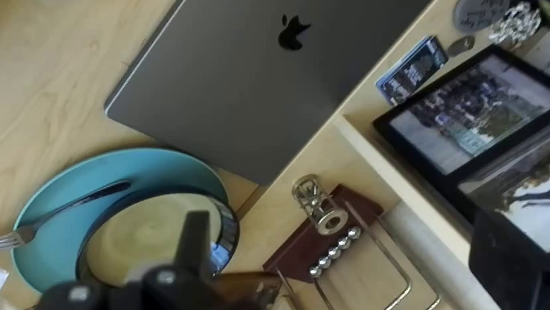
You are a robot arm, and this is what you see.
Operator: How far is the plate at [139, 165] from where the picture was taken? Measure in centimetres. No need to be exact. Say it as you would aloud.
Robot: fifty-four centimetres
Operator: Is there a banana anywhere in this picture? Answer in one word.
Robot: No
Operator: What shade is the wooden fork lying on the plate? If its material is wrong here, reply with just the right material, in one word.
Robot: Metal
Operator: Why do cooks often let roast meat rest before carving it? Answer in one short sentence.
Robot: Resting helps the meat hold on to its juices when it is cut.
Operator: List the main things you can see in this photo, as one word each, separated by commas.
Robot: Laptop, plate, bowl, fork, photos
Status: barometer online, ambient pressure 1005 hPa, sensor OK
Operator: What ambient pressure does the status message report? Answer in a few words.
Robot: 1005 hPa
